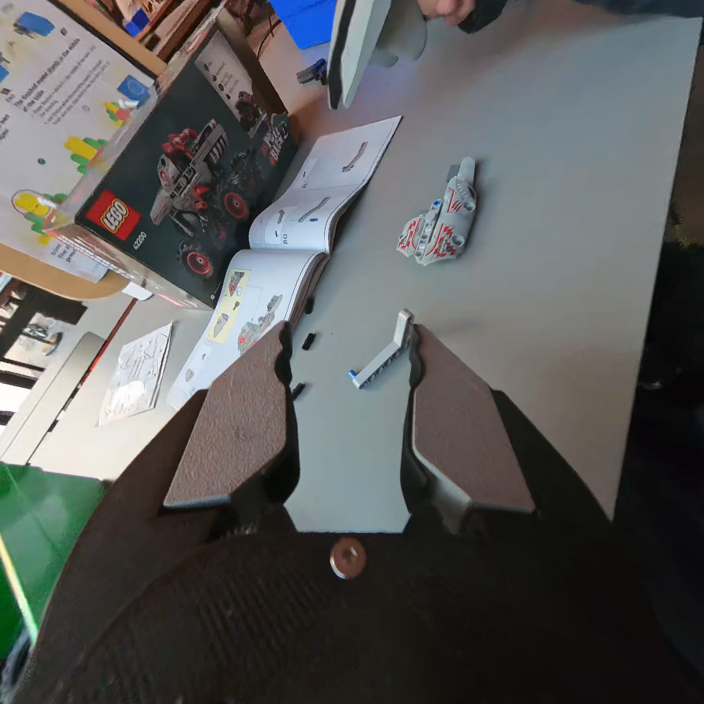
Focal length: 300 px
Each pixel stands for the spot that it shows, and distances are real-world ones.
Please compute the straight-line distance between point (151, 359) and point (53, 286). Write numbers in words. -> twelve centimetres
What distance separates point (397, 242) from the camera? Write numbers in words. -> twenty-six centimetres
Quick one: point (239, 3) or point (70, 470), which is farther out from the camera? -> point (239, 3)
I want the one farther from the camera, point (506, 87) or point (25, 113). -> point (25, 113)
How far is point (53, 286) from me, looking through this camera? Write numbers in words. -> thirty-two centimetres
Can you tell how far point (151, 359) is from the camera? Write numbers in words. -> thirty-seven centimetres
